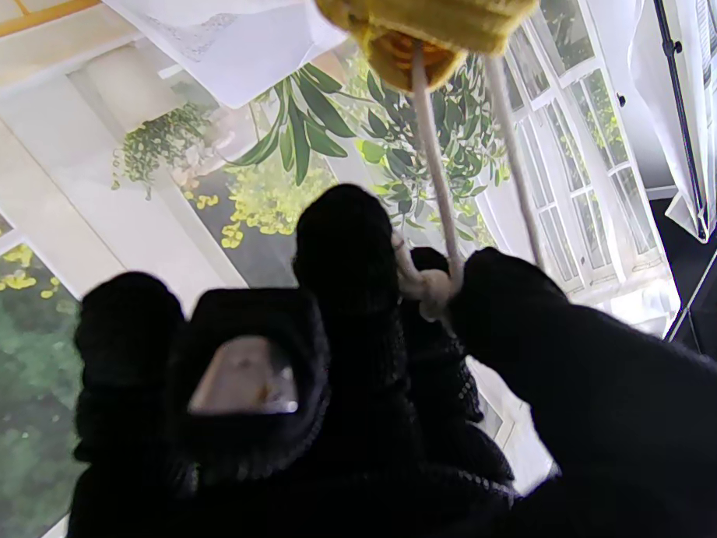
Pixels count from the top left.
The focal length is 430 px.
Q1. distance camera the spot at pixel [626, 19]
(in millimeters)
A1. 1123

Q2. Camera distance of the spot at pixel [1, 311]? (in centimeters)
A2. 32.3

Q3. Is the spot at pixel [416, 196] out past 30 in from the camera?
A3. nope

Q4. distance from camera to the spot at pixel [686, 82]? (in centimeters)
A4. 124.5

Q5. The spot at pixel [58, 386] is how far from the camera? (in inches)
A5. 13.6

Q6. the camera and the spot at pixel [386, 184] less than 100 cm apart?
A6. yep

